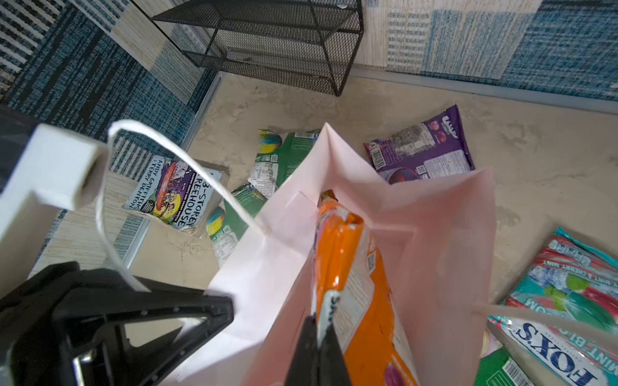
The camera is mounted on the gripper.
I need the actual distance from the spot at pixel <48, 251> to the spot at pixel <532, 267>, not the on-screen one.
79.2 centimeters
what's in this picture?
a black gripper is at an open pale pink bag with an orange packet inside, and more colourful packets lie on the surface around it.
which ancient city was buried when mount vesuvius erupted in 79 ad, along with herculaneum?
pompeii
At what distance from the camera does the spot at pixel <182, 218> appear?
47.7 centimeters
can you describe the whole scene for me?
an open pale bag with handles stands on a beige, stone-look surface, with an orange and white packet inside it and black gripper parts in view. purple, green and multicoloured packets are scattered around the bag. a black mesh rack stands at the back, near patterned blue and white panels.
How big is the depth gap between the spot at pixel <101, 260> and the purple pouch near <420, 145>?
17.0 centimeters
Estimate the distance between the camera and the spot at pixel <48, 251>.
46.9 centimeters
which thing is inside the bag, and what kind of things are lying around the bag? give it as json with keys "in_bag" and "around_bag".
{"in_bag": "orange and white packet", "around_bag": "colourful packets"}
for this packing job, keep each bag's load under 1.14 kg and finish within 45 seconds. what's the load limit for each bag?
each bag's load has to stay under 1.14 kg.
